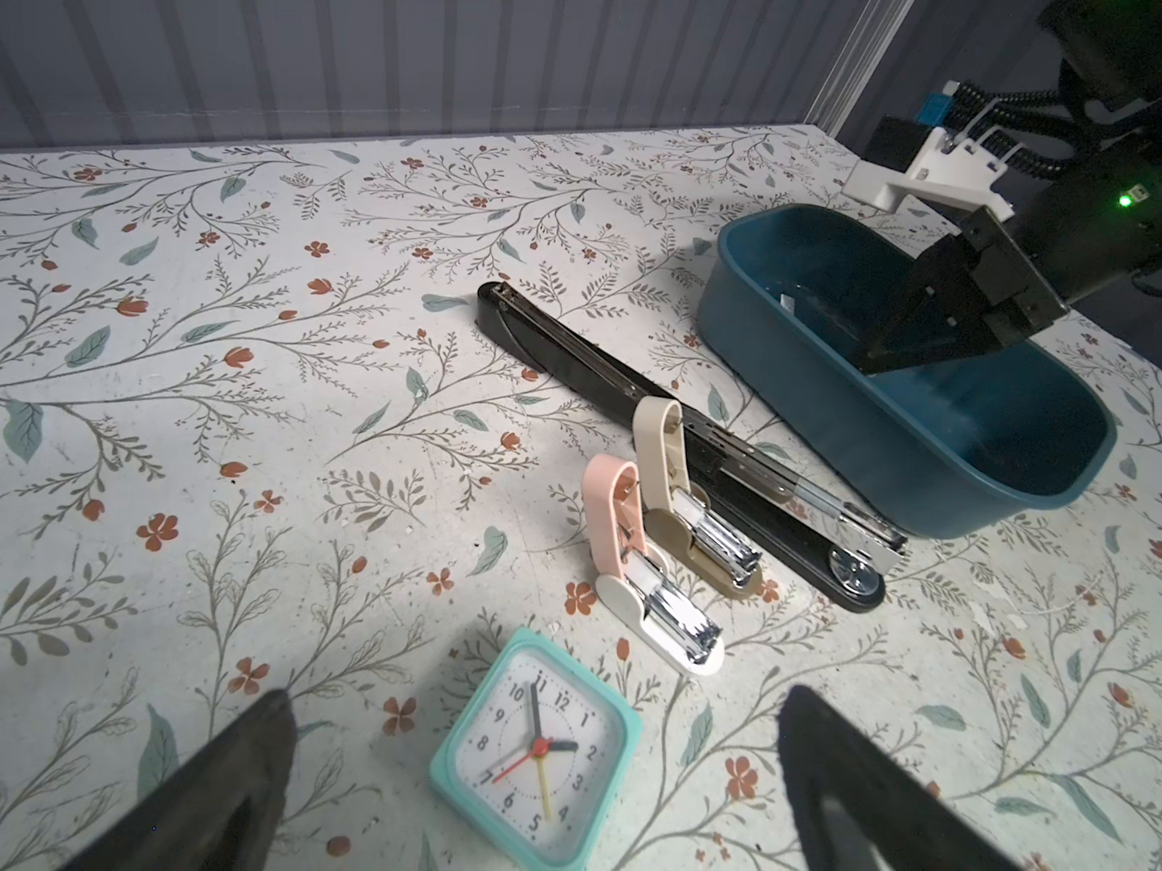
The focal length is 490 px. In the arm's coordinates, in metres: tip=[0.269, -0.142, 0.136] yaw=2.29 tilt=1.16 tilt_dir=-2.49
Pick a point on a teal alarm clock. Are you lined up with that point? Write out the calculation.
Teal alarm clock: pixel (535, 753)
Where the gripper would land if it went straight down: (486, 786)
Offset right in the picture ≈ 0.016 m
Offset up in the picture ≈ 0.010 m
Picture right, in the arm's axes = (cos(yaw), sin(yaw)) = (cos(2.29), sin(2.29)) = (-0.659, 0.752)
Picture up, in the arm's axes = (-sin(yaw), cos(yaw)) = (-0.752, -0.659)
Move = offset right × picture right + offset up × picture up = 0.016 × (-0.659, 0.752) + 0.010 × (-0.752, -0.659) = (-0.018, 0.005) m
Target = tip + move = (0.269, -0.142) + (-0.018, 0.005) = (0.251, -0.137) m
Distance to move = √((-0.018)² + 0.005²) = 0.019 m
Lined up (within 0.02 m)? 0.019 < 0.02, so yes
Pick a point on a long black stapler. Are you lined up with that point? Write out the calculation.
Long black stapler: pixel (768, 520)
Where the gripper would land if it went straight down: (486, 786)
Offset right in the picture ≈ 0.151 m
Offset up in the picture ≈ 0.118 m
Picture right, in the arm's axes = (cos(yaw), sin(yaw)) = (cos(2.29), sin(2.29)) = (-0.659, 0.752)
Picture up, in the arm's axes = (-sin(yaw), cos(yaw)) = (-0.752, -0.659)
Move = offset right × picture right + offset up × picture up = 0.151 × (-0.659, 0.752) + 0.118 × (-0.752, -0.659) = (-0.188, 0.036) m
Target = tip + move = (0.269, -0.142) + (-0.188, 0.036) = (0.081, -0.106) m
Distance to move = √((-0.188)² + 0.036²) = 0.191 m
Lined up (within 0.02 m)? 0.191 ≥ 0.02, so no
